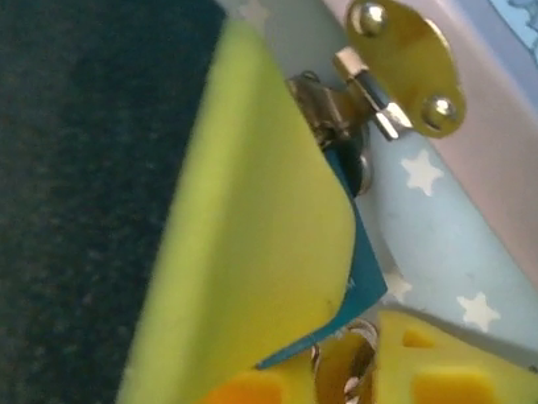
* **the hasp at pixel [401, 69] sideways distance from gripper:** right: 0.3 inches
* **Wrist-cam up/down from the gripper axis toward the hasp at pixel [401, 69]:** up
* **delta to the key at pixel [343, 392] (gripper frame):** left: 0.0 inches, then down: 0.0 inches, then back: 0.4 inches
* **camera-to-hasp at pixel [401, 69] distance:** 2.6 inches
